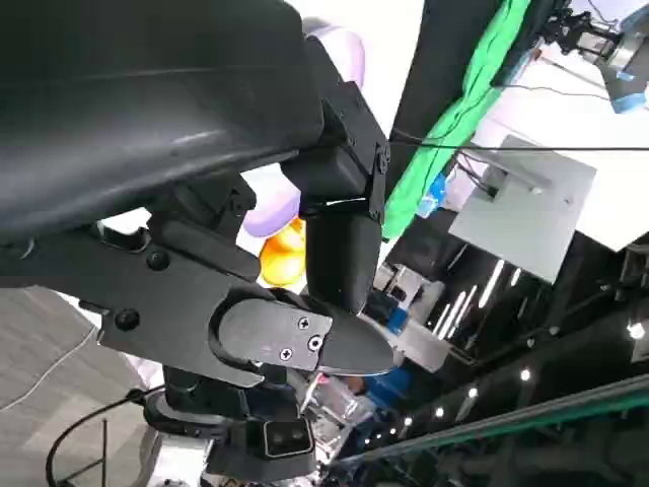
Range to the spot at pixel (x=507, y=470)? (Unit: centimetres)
309.9
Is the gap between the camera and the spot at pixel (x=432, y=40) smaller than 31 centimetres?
No.
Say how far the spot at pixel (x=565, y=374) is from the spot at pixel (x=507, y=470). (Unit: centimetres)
88.6
